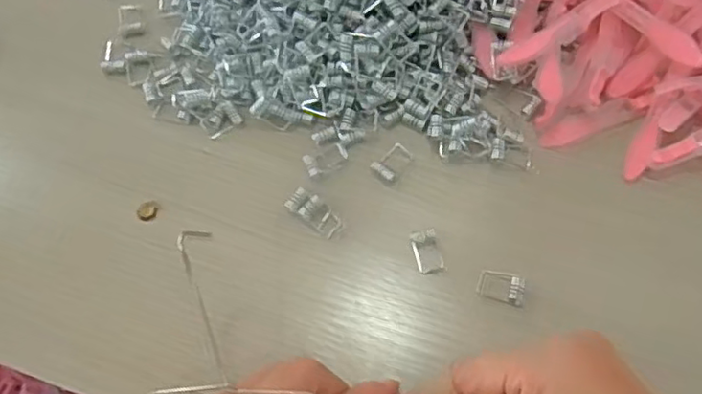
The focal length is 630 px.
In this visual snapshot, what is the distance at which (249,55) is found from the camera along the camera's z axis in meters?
0.368

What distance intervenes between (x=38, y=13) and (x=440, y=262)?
30.7 cm

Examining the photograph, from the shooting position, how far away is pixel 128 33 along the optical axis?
0.398 metres

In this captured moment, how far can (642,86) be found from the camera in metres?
0.349

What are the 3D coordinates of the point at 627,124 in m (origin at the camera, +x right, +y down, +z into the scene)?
(0.155, -0.040, 0.344)

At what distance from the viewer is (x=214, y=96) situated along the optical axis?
0.370m

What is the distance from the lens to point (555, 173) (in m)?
0.343

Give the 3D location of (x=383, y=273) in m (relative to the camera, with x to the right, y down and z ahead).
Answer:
(0.017, 0.039, 0.325)

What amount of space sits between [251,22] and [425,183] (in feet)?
0.453

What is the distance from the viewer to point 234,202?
0.347 meters

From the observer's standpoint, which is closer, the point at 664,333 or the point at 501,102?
the point at 664,333

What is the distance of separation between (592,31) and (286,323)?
0.774 feet

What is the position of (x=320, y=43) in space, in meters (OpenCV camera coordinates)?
(-0.017, -0.087, 0.357)

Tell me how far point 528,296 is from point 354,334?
0.290 feet

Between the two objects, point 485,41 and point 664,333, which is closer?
point 664,333

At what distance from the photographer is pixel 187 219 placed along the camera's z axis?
346mm

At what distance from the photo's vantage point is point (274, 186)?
13.70 inches

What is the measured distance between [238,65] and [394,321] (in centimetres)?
17.1

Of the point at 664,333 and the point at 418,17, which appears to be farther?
the point at 418,17

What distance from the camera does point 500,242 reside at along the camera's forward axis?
0.331 meters

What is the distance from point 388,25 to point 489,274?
147 mm
